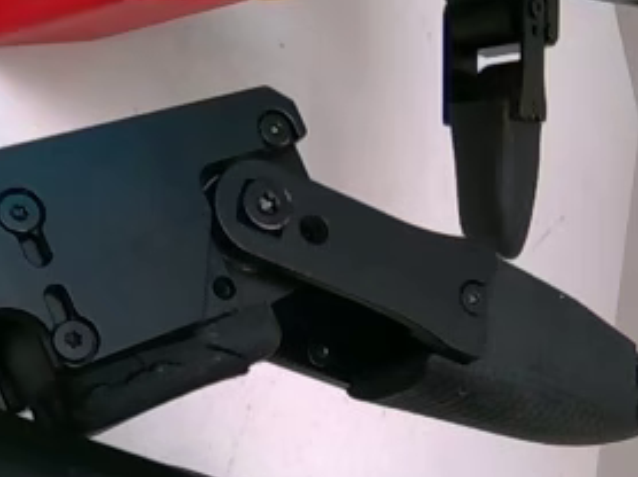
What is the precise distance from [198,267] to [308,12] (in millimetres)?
266

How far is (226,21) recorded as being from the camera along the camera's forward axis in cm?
29.2

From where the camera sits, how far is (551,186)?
0.647 metres

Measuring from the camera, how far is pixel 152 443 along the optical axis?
0.242m

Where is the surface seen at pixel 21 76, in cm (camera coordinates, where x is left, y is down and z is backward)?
(6.9, -3.7, -21.3)

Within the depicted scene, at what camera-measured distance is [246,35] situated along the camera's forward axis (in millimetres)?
301

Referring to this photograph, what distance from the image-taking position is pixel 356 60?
1.228 ft

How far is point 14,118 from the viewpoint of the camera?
0.691 ft

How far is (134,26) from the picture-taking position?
0.219m

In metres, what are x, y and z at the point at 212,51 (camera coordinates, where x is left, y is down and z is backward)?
(0.033, -0.056, -0.283)

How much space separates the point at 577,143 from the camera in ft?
2.387

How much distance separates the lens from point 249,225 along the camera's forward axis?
90 mm

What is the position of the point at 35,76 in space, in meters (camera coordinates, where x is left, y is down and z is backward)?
(0.067, -0.037, -0.217)
